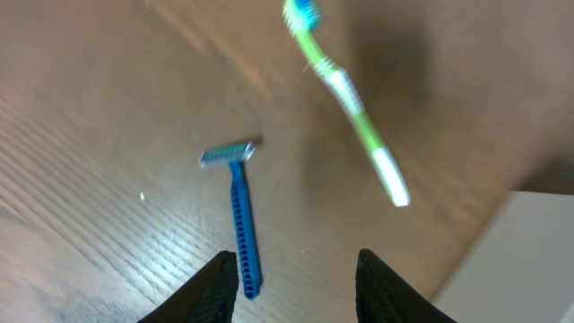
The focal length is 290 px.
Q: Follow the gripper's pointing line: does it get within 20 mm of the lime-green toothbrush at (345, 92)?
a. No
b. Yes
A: a
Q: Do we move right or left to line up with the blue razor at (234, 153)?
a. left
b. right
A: a
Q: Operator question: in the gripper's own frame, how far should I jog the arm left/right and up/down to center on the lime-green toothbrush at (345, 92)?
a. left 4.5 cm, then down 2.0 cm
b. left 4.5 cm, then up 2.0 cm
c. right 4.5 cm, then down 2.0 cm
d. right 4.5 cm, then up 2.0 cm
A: d
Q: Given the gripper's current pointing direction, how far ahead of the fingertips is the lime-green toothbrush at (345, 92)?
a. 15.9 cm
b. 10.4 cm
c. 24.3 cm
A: a
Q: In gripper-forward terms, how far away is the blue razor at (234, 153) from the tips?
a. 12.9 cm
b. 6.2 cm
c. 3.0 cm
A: a
